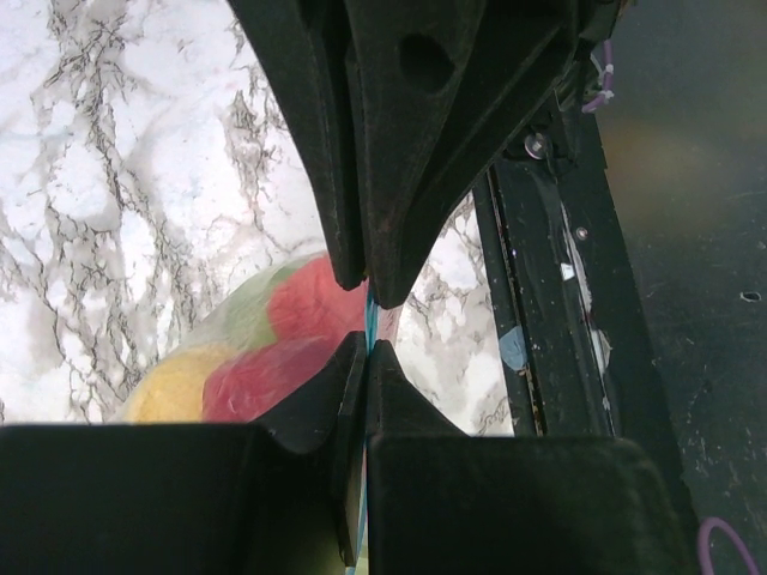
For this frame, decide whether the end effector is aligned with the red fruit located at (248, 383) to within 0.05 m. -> no
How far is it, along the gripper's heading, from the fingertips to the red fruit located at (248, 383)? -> About 0.014 m, forward only.
